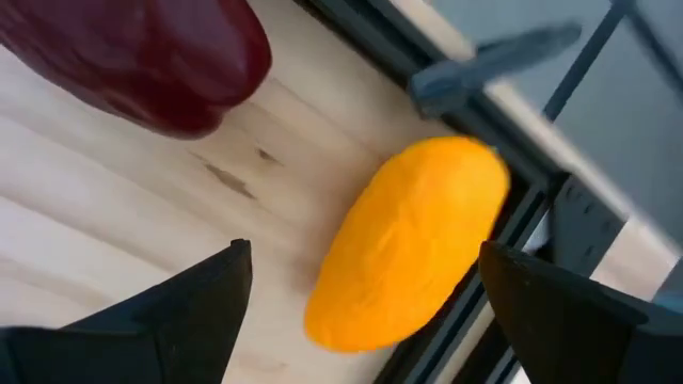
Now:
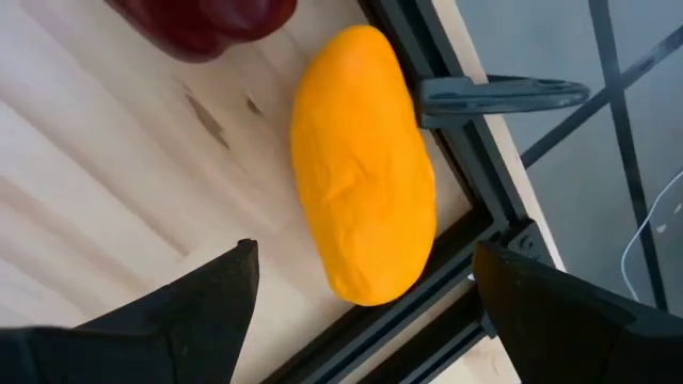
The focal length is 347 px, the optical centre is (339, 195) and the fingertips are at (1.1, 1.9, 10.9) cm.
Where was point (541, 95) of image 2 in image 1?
[532, 48]
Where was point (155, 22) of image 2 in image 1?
[157, 116]
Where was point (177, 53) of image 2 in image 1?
[183, 135]
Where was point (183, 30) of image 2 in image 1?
[180, 114]
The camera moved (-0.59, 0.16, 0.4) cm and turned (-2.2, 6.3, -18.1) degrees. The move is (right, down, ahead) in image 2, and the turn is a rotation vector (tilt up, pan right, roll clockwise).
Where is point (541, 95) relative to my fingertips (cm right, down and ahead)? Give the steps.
Match in image 1: (532, 48)
Lens distortion: small
With the camera's turn undone = (532, 48) rotated by (2.2, -6.3, 18.1) degrees = (523, 100)
Disparity in x = 523 - 541 = -18 px
Pixels from centre = 523 - 339 = 184 px
Depth = (focal length · move right - pixels from centre · move ahead) / disparity = (347 · (-0.59) - 184 · 0.4) / (-18) = (-204.73 - 73.6) / (-18) = -278.33 / (-18) = 15.5 cm
Right of the camera = (x - centre x) · depth / focal length = (541 - 339) · 15.5 / 347 = 9.0 cm
Down from the camera = (y - centre y) · depth / focal length = (95 - 195) · 15.5 / 347 = -4.5 cm
From the fingertips = (right, down, depth) - fingertips = (9.0, -4.5, 15.5) - (1.1, 1.9, 10.9) = (7.9, -6.4, 4.6) cm
Between the fingers? no
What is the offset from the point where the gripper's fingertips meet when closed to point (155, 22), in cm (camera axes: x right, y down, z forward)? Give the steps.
Match in image 1: (157, 116)
Lens distortion: small
With the camera's turn undone = (157, 116) rotated by (2.2, -6.3, 18.1) degrees = (142, 33)
Disparity in x = 142 - 155 = -13 px
Pixels from centre = 142 - 339 = -197 px
Depth = (focal length · move right - pixels from centre · move ahead) / disparity = (347 · (-0.59) - (-197) · 0.4) / (-13) = (-204.73 - (-78.8)) / (-13) = -125.93 / (-13) = 9.7 cm
Right of the camera = (x - centre x) · depth / focal length = (155 - 339) · 9.7 / 347 = -5.1 cm
Down from the camera = (y - centre y) · depth / focal length = (22 - 195) · 9.7 / 347 = -4.8 cm
From the fingertips = (right, down, depth) - fingertips = (-5.1, -4.8, 9.7) - (1.1, 1.9, 10.9) = (-6.2, -6.7, -1.2) cm
Between the fingers? no
